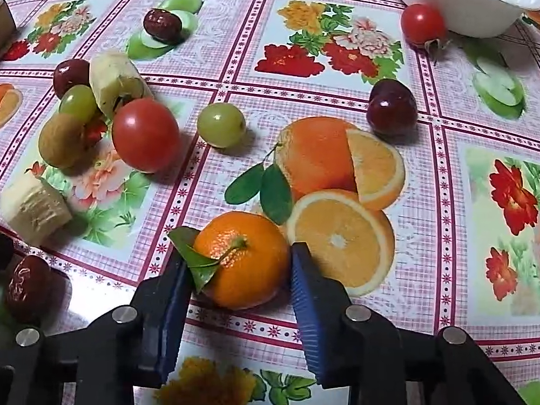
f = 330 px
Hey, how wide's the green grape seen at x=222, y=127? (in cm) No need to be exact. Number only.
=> 2
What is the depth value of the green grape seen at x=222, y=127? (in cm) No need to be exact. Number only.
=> 15
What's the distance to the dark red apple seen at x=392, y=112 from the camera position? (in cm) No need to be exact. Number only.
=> 14
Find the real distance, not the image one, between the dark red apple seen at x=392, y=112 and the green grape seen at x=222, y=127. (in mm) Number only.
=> 81
